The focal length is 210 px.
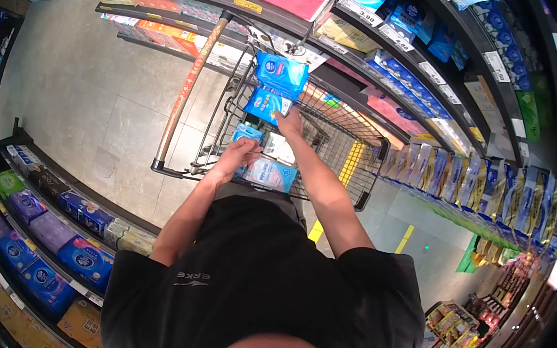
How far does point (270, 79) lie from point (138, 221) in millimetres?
1463

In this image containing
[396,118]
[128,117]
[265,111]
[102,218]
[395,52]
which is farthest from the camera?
[128,117]

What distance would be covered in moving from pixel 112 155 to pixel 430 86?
1.833 metres

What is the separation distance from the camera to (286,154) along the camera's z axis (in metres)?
0.669

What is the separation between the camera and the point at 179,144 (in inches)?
50.31

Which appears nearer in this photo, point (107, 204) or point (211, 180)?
point (211, 180)

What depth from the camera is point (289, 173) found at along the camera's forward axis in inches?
25.80

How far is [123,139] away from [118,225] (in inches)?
24.19

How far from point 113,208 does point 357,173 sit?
67.48 inches

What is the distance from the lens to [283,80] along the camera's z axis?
55.3 cm

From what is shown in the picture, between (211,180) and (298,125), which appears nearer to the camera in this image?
(211,180)

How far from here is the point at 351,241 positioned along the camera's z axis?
29.7cm

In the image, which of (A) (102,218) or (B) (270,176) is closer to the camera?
(B) (270,176)

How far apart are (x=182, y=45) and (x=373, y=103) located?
103.8 cm

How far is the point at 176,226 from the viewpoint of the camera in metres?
0.381

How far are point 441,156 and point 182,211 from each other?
107.6 cm

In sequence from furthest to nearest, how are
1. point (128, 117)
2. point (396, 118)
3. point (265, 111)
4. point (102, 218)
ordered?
point (128, 117) → point (102, 218) → point (396, 118) → point (265, 111)

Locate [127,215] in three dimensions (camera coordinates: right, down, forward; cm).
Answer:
(-117.3, 33.6, 129.9)

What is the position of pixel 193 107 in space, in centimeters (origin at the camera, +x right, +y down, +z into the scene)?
(-55.7, -44.0, 125.1)

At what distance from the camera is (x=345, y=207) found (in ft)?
1.188

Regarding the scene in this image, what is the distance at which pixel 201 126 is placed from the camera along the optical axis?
4.247 feet

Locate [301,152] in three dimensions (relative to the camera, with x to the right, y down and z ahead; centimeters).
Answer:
(5.5, -5.0, 49.4)

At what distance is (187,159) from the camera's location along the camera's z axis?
4.263 feet
